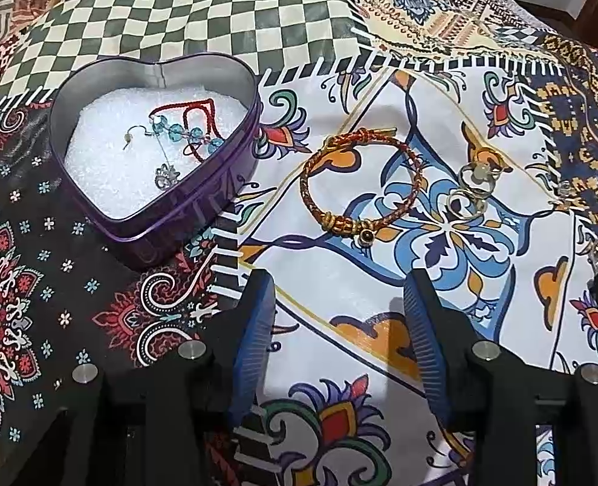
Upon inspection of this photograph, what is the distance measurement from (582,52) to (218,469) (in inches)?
14.54

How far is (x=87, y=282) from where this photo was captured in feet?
0.45

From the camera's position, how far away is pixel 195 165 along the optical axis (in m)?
0.14

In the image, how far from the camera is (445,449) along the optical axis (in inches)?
4.45

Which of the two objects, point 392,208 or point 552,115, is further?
point 552,115

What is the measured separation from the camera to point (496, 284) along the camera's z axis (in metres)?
0.15

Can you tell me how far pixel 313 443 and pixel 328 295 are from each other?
0.06 metres

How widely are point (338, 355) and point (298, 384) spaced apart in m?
0.02

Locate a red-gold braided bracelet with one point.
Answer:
[361,184]

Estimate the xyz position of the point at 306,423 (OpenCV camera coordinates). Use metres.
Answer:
(0.001, 0.061, 0.114)

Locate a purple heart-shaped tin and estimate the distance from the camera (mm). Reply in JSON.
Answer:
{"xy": [195, 214], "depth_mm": 141}

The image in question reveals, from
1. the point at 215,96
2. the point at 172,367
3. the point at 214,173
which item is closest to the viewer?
the point at 172,367

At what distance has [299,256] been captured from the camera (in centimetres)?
14.4

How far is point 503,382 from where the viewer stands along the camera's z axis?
66 mm

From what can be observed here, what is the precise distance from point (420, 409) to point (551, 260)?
0.10 m

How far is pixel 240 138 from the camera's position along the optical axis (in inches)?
5.66

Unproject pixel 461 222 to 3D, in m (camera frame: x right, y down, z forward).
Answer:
(0.078, -0.008, 0.168)

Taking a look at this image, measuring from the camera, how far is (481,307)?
142 mm

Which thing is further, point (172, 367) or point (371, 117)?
point (371, 117)
